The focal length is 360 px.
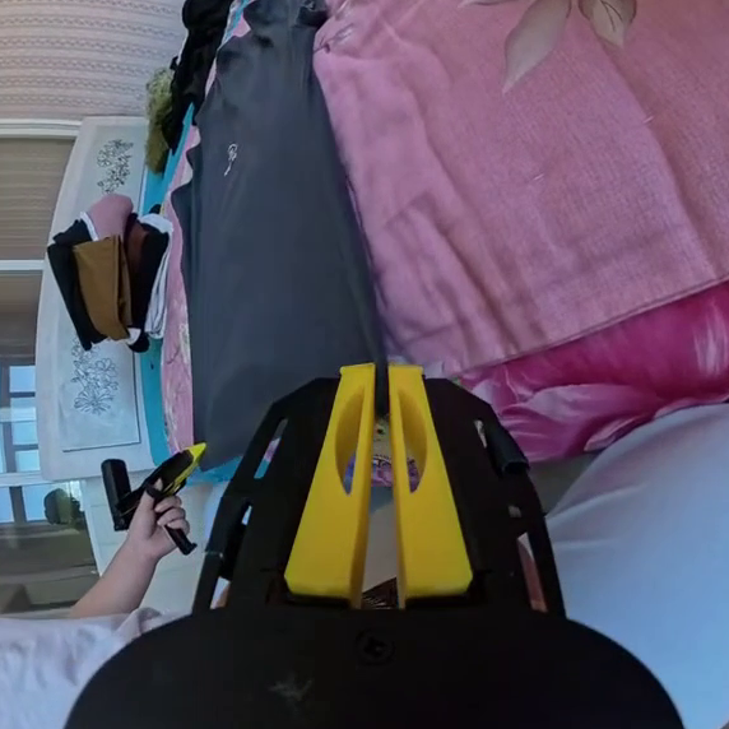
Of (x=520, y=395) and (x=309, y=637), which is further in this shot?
(x=520, y=395)

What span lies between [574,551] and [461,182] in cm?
16.4

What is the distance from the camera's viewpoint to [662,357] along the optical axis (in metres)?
0.104

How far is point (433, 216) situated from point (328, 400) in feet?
0.339

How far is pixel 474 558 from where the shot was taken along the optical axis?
0.198 ft

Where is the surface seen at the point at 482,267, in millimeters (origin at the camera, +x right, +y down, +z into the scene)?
(49, -41, 141)

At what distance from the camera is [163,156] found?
106.9cm

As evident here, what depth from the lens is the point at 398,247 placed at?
173 mm

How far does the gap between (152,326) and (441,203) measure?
0.870 meters

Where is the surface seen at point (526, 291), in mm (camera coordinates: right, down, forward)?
(63, -29, 128)

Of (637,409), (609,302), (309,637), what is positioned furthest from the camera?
(637,409)

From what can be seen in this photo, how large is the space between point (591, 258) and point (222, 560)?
0.140m

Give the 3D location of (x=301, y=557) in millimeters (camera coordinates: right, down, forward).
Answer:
(-12, 37, 62)

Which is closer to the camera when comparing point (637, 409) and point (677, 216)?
point (677, 216)

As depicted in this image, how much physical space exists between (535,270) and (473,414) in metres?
0.067

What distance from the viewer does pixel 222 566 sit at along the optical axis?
0.204ft

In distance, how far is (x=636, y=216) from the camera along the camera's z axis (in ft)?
0.300

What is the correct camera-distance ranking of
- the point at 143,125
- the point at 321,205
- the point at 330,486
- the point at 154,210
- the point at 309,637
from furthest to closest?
the point at 143,125 → the point at 154,210 → the point at 321,205 → the point at 330,486 → the point at 309,637

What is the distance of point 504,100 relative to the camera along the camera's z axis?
0.117m

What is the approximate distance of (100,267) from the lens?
64.8 centimetres

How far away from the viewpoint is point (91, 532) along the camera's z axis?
43.63 inches

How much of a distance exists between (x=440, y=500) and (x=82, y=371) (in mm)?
1529

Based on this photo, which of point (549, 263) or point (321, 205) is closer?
point (549, 263)
